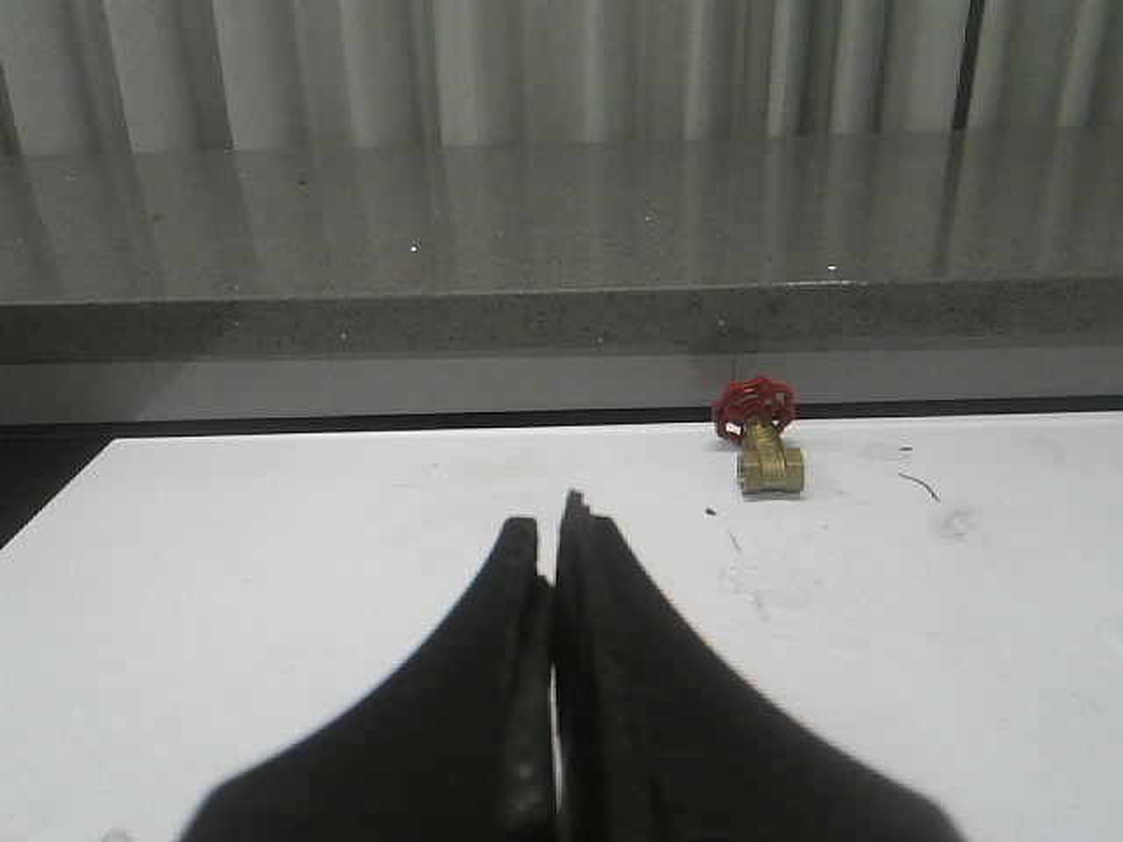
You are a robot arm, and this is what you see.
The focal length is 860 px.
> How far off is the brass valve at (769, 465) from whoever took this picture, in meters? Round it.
approximately 0.48 m
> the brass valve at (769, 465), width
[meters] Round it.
approximately 0.03 m
